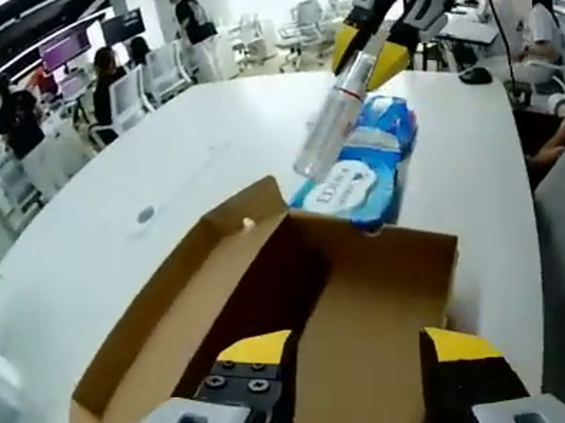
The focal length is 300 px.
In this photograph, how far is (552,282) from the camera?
22.9cm

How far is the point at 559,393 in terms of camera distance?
147mm

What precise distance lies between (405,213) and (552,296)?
0.212 m

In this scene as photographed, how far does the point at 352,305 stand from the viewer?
0.283 metres

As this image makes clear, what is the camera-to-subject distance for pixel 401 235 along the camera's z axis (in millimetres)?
226

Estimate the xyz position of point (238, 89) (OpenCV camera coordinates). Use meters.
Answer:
(-0.164, -0.399, 0.949)

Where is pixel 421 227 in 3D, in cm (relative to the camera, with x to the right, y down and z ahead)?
(16.2, 2.0, 32.9)

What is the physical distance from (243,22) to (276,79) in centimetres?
418.5

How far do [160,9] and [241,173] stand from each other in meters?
6.586

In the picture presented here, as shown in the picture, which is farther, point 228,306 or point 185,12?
point 185,12

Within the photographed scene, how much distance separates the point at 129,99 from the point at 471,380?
282.9 cm

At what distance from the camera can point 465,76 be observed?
61.2 cm

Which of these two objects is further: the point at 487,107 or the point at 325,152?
the point at 487,107

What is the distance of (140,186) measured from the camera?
24.03 inches

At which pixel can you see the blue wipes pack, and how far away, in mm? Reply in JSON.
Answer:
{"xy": [361, 162], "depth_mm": 402}

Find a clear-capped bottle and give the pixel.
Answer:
(329, 122)

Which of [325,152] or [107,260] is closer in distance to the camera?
[325,152]

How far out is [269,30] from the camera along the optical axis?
4.322 m

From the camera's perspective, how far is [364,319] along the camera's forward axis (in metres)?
0.267
